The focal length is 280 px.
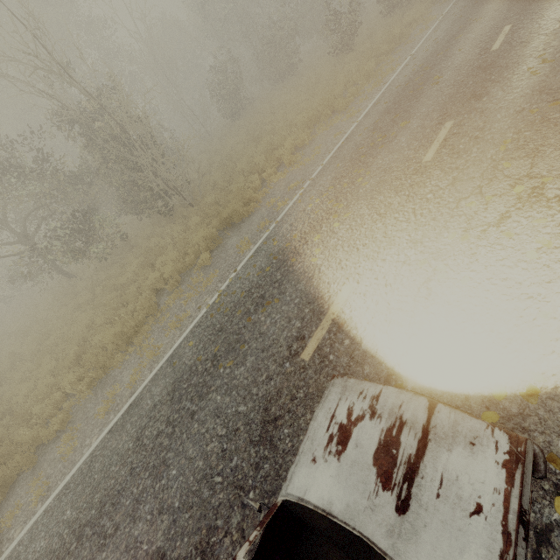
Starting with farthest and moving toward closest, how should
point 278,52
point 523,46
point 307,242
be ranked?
point 278,52
point 523,46
point 307,242

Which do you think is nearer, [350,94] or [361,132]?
[361,132]

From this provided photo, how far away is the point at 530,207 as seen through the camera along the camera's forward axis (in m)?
4.04

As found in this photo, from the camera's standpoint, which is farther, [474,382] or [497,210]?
[497,210]

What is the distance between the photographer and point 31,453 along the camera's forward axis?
22.1ft

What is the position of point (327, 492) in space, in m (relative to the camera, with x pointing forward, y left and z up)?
(2.24, -0.38, -1.70)

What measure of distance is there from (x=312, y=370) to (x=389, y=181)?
15.0 ft

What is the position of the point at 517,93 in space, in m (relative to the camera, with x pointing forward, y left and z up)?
(5.91, -5.02, 3.95)

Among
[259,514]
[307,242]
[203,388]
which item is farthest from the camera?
[307,242]

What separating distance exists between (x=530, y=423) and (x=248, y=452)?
3203 mm

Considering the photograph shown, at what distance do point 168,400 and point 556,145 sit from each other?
8108mm

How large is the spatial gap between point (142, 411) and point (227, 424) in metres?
2.49

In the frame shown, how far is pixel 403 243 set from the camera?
15.9 ft

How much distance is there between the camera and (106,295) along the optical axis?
40.1 feet

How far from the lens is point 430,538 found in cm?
178

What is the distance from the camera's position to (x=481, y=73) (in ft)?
23.8

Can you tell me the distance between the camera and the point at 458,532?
1748 millimetres

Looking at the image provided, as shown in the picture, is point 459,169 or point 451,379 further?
point 459,169

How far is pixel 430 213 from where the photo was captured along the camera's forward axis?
4977 millimetres

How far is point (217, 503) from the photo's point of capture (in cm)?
361

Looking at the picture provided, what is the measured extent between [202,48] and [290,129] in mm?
18892

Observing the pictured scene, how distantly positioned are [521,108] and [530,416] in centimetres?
597

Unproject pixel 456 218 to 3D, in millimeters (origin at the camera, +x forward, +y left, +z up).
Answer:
(4598, -2895, 1013)
